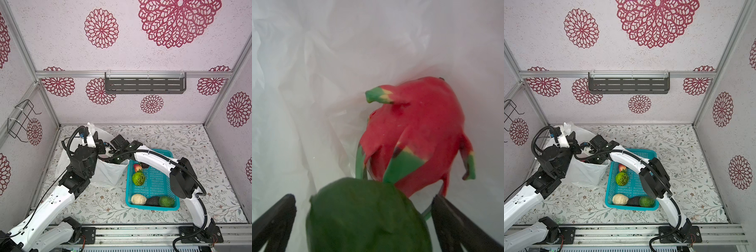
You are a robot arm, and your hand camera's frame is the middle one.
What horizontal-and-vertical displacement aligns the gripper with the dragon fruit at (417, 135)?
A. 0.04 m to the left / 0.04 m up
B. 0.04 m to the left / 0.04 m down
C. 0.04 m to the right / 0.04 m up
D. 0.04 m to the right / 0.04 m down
C
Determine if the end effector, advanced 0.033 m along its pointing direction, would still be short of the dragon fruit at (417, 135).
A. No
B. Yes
A
